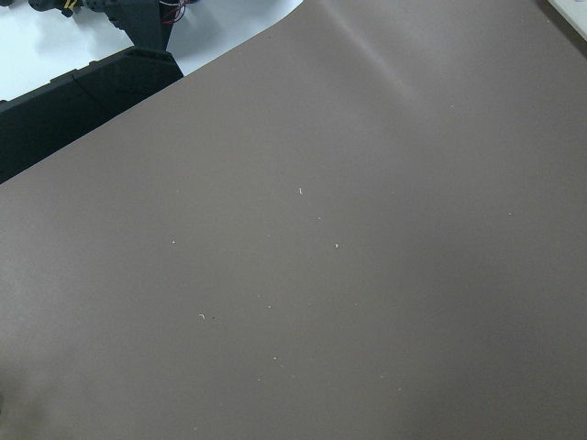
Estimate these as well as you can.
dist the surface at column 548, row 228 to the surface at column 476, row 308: 4.3 inches
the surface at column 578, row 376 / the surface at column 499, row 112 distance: 10.7 inches
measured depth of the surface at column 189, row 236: 18.0 inches
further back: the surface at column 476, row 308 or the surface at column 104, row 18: The surface at column 104, row 18
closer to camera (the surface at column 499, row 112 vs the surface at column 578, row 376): The surface at column 578, row 376
